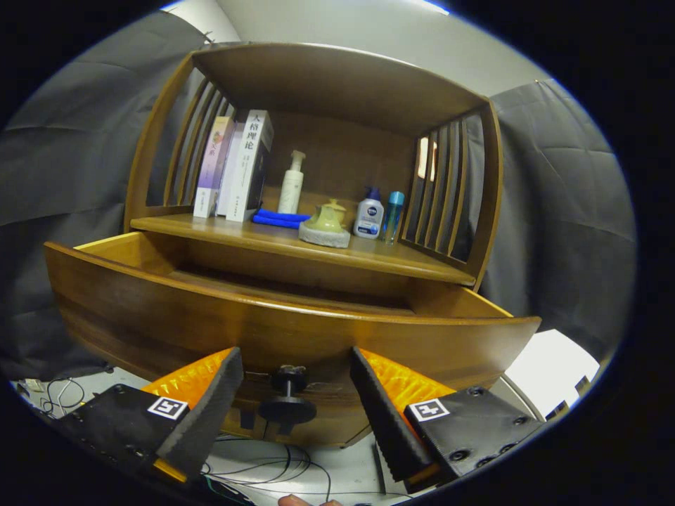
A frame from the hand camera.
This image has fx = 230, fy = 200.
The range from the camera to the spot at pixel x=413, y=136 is 58.3 cm.
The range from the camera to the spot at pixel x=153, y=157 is 23.0 cm.
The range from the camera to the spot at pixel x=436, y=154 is 47.6 cm.
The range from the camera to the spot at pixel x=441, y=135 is 45.4 cm.
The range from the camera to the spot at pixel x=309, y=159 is 56.8 cm.
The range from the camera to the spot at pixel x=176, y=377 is 7.7 cm.
